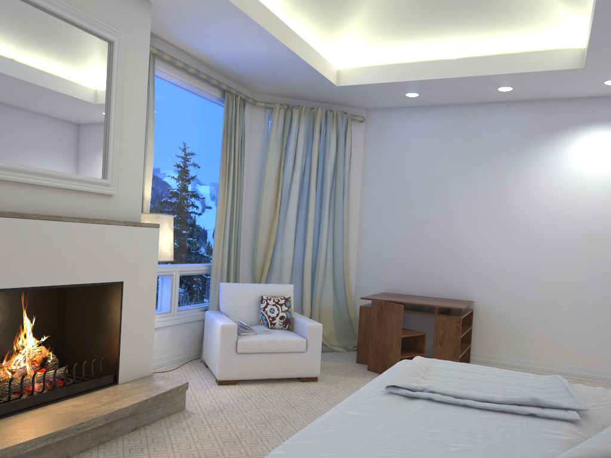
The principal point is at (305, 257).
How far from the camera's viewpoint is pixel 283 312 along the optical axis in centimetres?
428

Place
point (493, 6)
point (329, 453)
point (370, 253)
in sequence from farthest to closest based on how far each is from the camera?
point (370, 253)
point (493, 6)
point (329, 453)

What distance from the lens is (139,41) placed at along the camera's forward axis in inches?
127

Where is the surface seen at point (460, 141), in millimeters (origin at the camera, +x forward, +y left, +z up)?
(5149, -1509, 1134)

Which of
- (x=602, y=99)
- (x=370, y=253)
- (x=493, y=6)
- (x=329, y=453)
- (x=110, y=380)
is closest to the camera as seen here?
(x=329, y=453)

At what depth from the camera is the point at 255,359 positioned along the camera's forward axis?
3889mm

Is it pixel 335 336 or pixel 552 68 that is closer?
pixel 552 68

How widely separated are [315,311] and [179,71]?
2.56 meters

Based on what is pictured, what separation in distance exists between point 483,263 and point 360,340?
1419 millimetres

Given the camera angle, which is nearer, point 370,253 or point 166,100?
point 166,100

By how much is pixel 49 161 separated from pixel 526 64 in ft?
11.5

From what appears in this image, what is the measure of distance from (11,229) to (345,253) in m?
3.53

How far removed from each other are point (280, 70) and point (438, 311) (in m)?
2.46

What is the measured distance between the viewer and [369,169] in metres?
5.54

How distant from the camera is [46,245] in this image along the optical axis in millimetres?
2603

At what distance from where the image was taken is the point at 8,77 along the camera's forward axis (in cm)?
246

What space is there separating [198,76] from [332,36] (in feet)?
3.89

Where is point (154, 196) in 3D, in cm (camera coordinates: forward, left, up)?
(411, 118, 47)

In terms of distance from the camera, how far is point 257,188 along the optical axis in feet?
17.2

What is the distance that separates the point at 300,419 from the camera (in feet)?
10.5

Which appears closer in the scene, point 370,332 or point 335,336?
point 370,332

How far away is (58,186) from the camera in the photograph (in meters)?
2.73

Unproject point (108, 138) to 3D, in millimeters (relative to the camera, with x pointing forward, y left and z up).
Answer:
(3012, 1121, 681)
